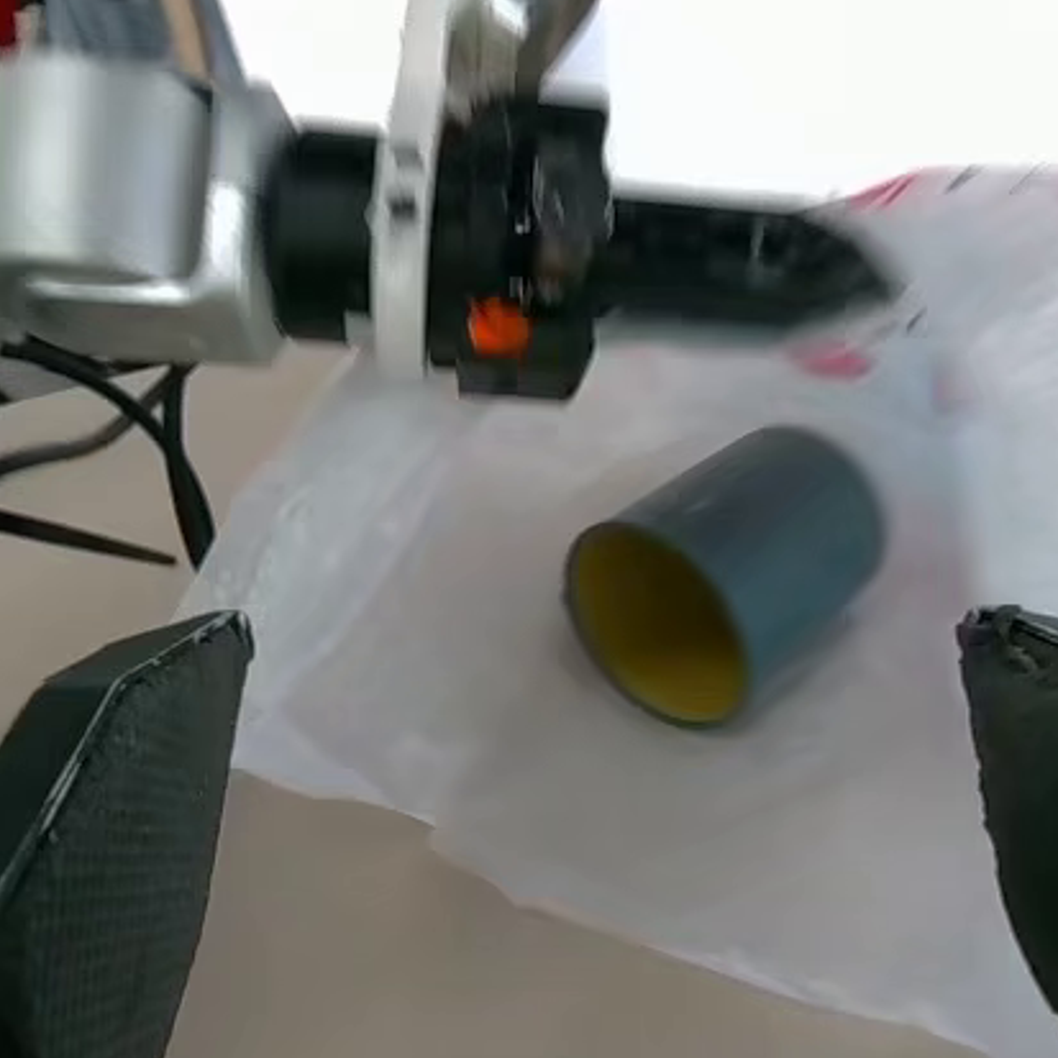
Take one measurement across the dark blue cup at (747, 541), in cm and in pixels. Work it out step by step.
Actual size ≈ 10.3 cm
Edges: (609, 680), (839, 450)
Apparent size = sqrt((839 - 609)^2 + (680 - 450)^2) = 325 px
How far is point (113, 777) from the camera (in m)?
0.070
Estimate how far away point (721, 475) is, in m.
0.317
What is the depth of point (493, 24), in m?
0.217
